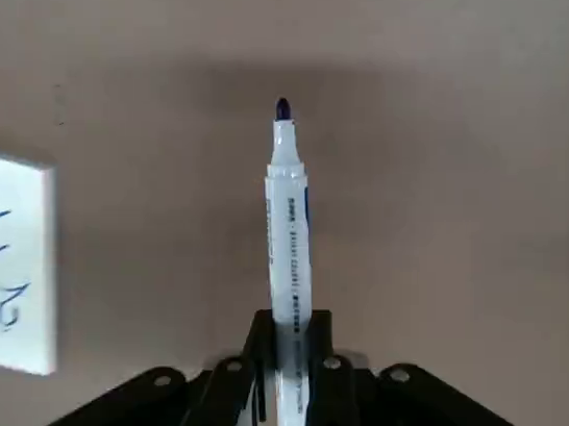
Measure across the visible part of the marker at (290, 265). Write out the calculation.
True span ≈ 1.4 cm
Edges: (269, 267), (309, 265)
Span in the image = √((309 − 269)² + (267 − 265)²) = 40 px
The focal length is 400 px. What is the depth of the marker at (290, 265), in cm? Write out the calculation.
Distance from the camera = focal length × true span ÷ span in the image = 400 × 1.4 ÷ 40 = 14.0 cm
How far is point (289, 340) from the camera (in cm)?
13.7
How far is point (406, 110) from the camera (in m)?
0.26
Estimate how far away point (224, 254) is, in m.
0.32
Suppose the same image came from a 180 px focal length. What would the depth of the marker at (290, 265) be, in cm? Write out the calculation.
Distance from the camera = focal length × true span ÷ span in the image = 180 × 1.4 ÷ 40 = 6.3 cm
